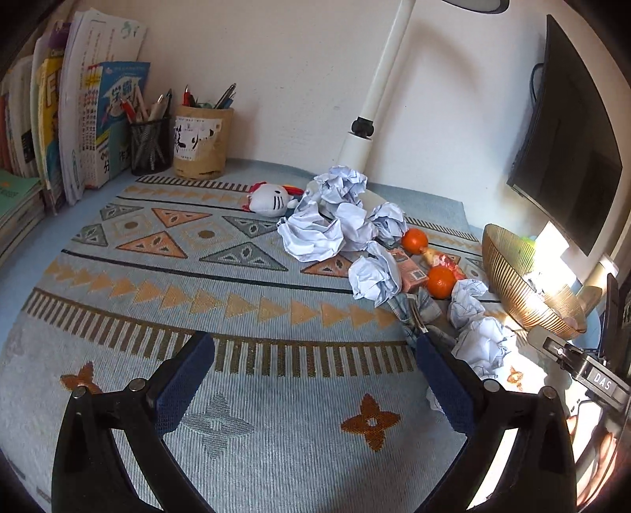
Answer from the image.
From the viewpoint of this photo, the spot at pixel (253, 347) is 16.2 centimetres away.
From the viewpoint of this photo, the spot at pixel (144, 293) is 16.7 centimetres away.
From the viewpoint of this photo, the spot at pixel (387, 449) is 12.0 centimetres away.
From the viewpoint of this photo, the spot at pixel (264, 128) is 39.0 centimetres away.
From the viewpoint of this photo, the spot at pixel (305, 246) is 23.5 centimetres away.
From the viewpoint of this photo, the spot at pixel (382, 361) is 17.9 centimetres away.
